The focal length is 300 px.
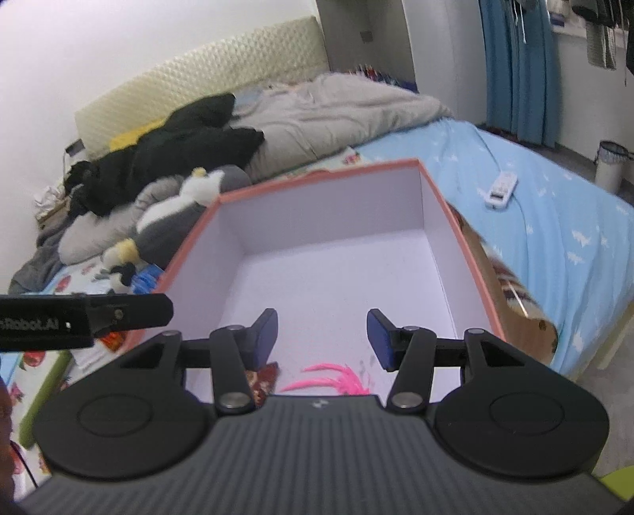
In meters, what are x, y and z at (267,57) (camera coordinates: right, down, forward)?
(-0.351, -1.230, 1.612)

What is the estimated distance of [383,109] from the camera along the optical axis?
30.38 inches

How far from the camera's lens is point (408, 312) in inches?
12.63

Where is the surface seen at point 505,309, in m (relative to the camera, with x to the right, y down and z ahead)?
(0.135, 0.046, 0.183)

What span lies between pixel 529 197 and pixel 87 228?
1.115m

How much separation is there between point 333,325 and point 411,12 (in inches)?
74.86

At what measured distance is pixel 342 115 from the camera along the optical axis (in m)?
0.799

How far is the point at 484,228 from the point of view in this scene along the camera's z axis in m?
0.398

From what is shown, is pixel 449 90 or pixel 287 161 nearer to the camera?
pixel 287 161

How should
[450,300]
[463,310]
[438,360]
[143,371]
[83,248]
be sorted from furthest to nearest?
[83,248] → [450,300] → [463,310] → [438,360] → [143,371]

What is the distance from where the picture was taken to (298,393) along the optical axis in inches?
10.75

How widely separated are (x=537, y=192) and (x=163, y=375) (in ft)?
1.941

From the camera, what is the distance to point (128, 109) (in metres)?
1.476

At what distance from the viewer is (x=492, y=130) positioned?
195.2 centimetres

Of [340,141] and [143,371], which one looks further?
[340,141]

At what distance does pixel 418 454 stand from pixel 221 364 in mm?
58

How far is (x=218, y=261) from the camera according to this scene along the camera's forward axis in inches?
15.98

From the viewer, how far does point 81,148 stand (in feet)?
4.926

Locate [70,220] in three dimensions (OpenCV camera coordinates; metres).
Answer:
(-0.985, -0.100, 0.839)

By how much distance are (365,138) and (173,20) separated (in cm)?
172.8

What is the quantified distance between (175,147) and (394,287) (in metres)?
0.594

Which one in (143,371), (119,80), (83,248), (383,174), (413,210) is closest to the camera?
(143,371)

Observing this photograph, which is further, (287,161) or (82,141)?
(82,141)
